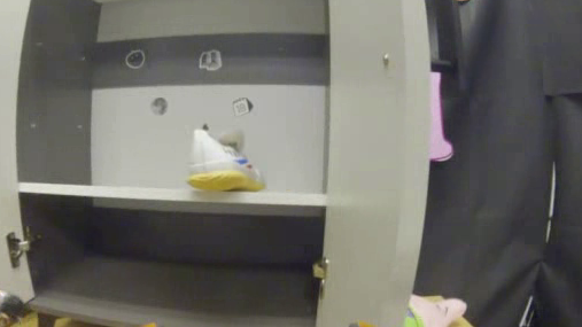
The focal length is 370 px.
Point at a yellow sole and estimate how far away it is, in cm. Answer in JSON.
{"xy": [216, 181], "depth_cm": 42.5}
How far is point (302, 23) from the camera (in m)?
0.666
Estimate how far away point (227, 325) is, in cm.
46.6
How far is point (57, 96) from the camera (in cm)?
58.0
